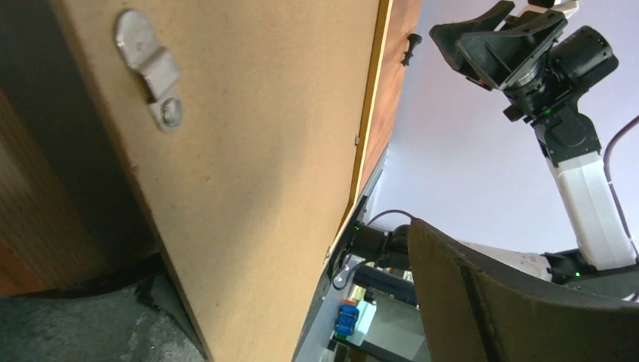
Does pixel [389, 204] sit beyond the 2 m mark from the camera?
No.

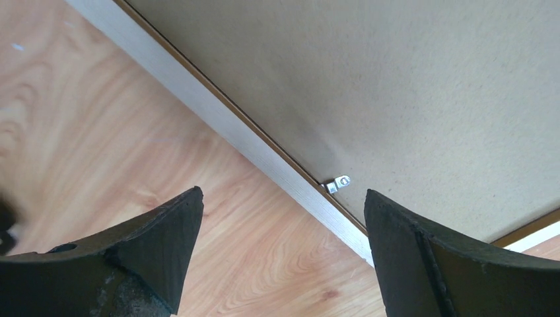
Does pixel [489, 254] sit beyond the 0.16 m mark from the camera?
No.

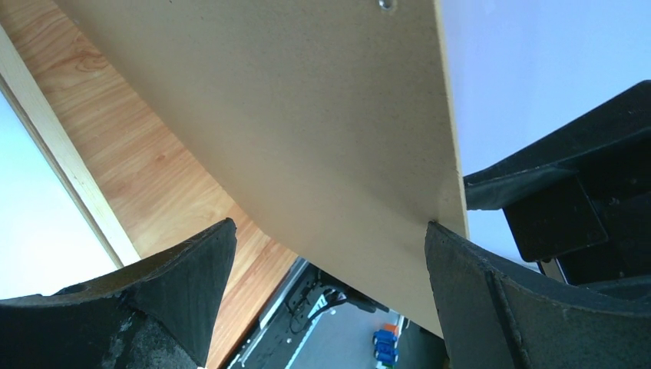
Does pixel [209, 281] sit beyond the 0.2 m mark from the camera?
No.

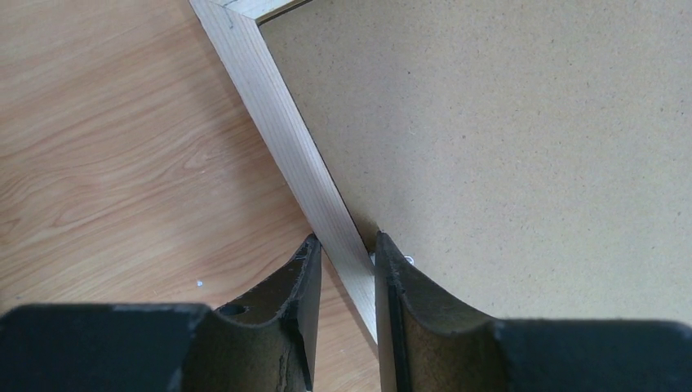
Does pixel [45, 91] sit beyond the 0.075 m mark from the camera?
Yes.

